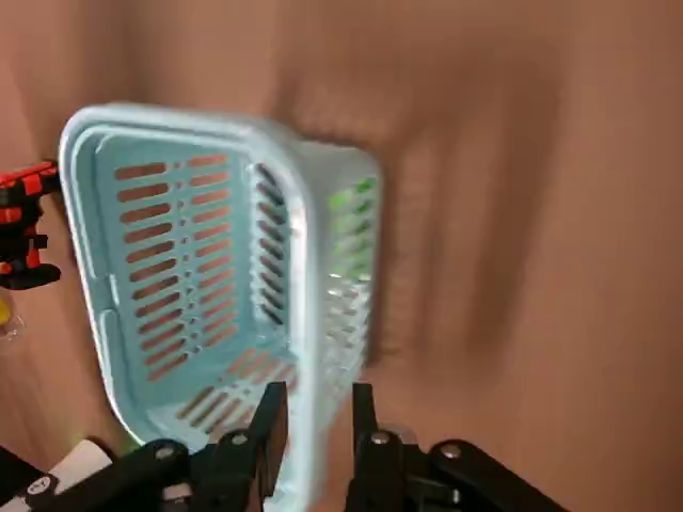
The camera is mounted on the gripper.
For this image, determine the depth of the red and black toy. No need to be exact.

576 millimetres

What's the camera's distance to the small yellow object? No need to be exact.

871 millimetres

